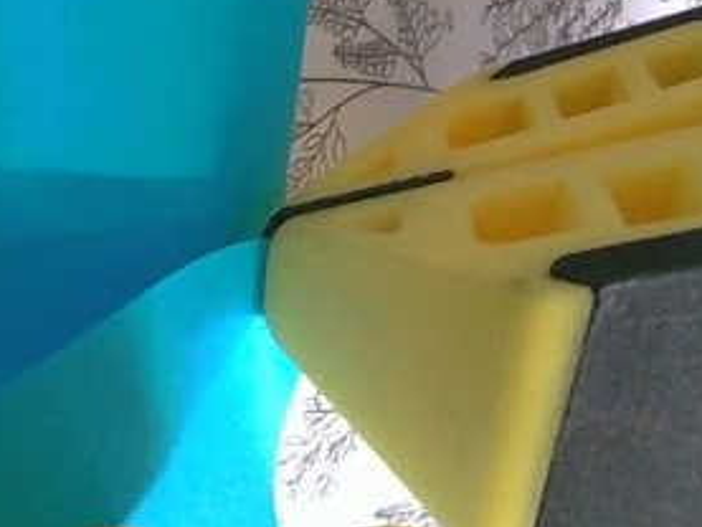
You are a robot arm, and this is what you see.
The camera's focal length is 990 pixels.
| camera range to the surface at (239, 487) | 141 mm |
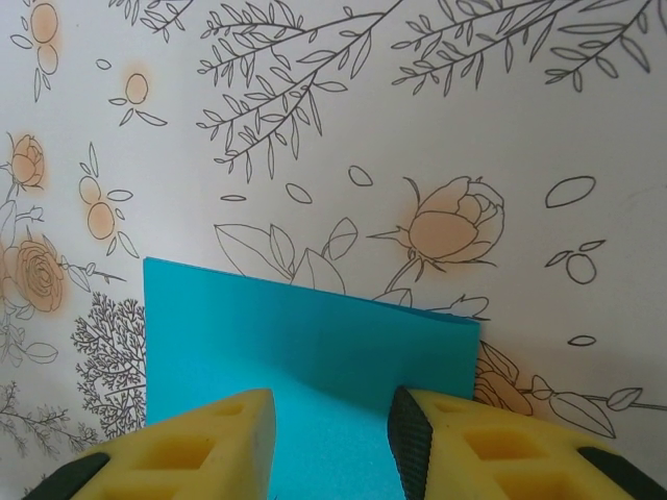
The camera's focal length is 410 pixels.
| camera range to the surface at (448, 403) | 79 mm |
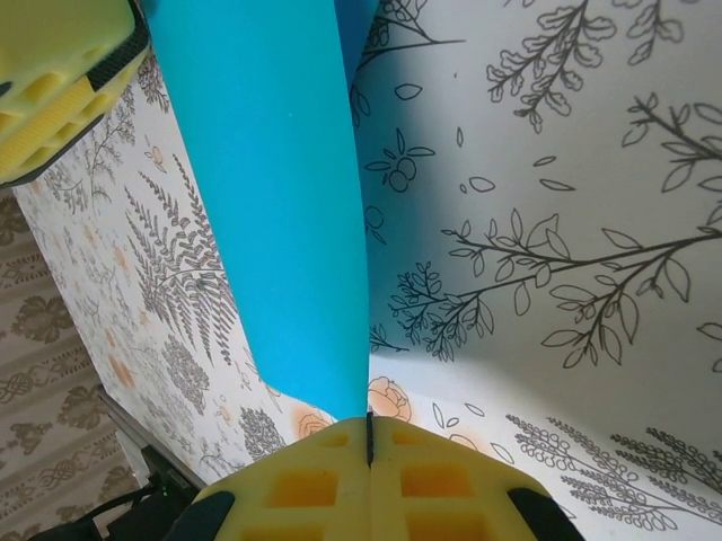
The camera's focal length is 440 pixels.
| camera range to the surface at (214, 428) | 274 mm |
